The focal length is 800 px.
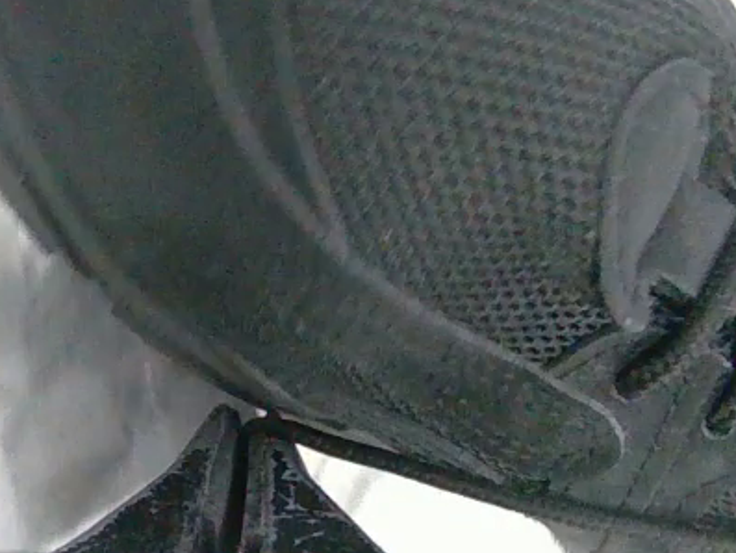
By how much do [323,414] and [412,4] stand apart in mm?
60

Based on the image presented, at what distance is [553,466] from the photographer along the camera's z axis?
129 mm

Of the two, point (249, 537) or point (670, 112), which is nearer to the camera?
point (249, 537)

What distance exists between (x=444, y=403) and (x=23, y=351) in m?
0.066

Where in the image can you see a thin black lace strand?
(427, 459)

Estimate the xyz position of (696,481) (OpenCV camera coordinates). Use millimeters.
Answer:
(55, 35, 140)

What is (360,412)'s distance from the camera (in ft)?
0.395

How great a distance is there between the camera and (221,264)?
0.348ft

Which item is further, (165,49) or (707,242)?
(707,242)

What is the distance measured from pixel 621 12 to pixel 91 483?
111 mm

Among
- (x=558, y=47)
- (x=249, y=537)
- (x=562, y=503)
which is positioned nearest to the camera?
(x=249, y=537)

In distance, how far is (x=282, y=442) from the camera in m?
0.121

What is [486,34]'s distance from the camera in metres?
0.105

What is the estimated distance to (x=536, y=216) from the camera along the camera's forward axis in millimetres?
112

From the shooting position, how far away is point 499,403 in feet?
0.390

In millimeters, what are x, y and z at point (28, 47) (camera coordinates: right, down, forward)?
(-43, -29, 99)

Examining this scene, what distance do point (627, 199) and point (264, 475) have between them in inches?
2.49

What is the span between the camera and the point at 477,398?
4.64 inches
